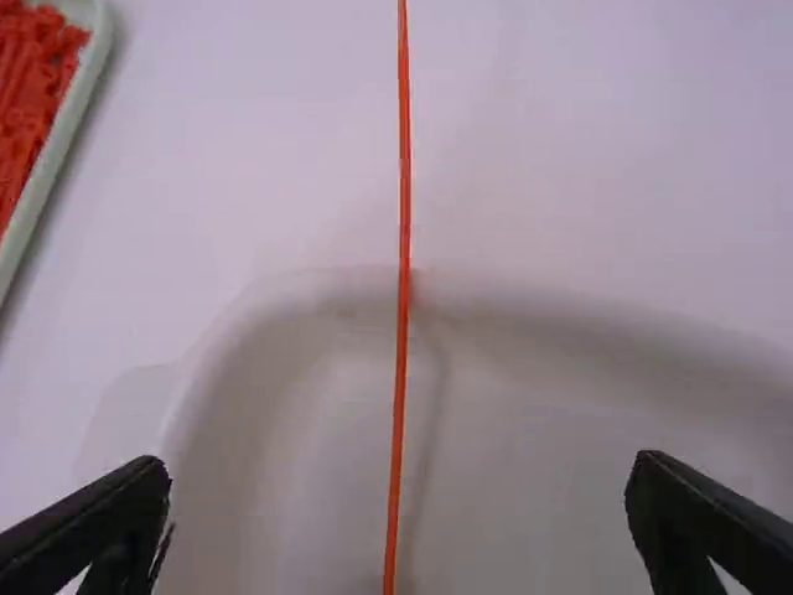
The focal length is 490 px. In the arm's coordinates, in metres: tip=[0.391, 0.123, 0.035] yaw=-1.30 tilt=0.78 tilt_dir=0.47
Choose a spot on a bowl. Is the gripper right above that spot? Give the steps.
Bowl: at (556, 409)
Where the gripper would land: (440, 472)
Offset right in the picture: about 0.037 m
Offset up in the picture: about 0.019 m
Picture right, in the arm's axes = (cos(yaw), sin(yaw)) = (cos(-1.30), sin(-1.30)) = (0.267, -0.964)
Picture up, in the arm's axes = (-sin(yaw), cos(yaw)) = (0.964, 0.267)
Move = offset right * picture right + offset up * picture up = 0.037 * (0.267, -0.964) + 0.019 * (0.964, 0.267) = (0.028, -0.031) m
Target = tip + move = (0.391, 0.123) + (0.028, -0.031) = (0.419, 0.092) m
Length of the move = sqrt(0.028^2 + (-0.031)^2) = 0.042 m
Lined up (within 0.02 m)? 0.042 >= 0.02, so no
